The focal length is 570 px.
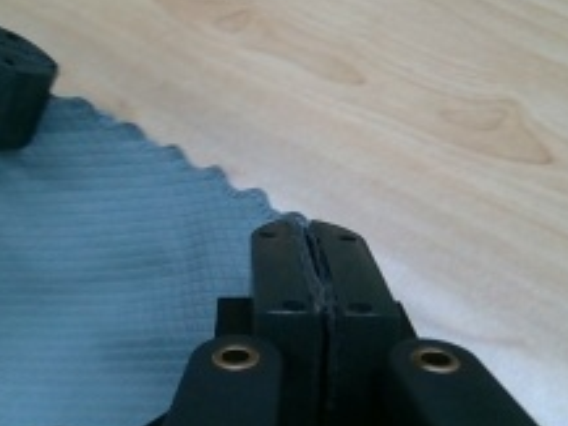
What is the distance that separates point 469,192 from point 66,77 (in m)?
0.150

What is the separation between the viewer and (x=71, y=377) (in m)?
0.116

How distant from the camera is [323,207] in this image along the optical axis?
7.05 inches

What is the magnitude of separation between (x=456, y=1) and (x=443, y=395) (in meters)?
0.200

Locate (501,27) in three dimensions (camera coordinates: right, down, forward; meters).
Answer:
(0.080, -0.068, 0.219)

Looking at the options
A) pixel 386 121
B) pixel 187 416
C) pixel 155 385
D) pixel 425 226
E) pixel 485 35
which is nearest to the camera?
pixel 187 416

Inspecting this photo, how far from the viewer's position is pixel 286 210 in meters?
0.179

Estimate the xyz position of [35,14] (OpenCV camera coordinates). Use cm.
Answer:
(-10.2, -8.1, 23.3)

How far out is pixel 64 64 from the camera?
0.711 ft

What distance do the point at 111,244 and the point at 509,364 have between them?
107 millimetres

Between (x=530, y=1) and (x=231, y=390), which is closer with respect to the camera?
(x=231, y=390)

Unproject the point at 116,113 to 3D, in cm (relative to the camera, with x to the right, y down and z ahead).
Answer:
(-6.0, -3.5, 20.2)

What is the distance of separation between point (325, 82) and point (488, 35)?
64 mm

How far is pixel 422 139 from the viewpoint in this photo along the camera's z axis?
0.630 ft

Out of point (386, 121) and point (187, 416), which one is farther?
point (386, 121)

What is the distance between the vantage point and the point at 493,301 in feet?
0.527

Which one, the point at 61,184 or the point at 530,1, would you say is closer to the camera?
the point at 61,184

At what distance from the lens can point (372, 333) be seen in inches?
2.91

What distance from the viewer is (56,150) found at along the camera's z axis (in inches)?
5.33

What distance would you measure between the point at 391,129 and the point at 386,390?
13.7cm

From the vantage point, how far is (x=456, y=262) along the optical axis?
167 millimetres

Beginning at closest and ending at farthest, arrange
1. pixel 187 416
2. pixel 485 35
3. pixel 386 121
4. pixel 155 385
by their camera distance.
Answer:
pixel 187 416 < pixel 155 385 < pixel 386 121 < pixel 485 35

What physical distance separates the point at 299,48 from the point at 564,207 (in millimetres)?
107
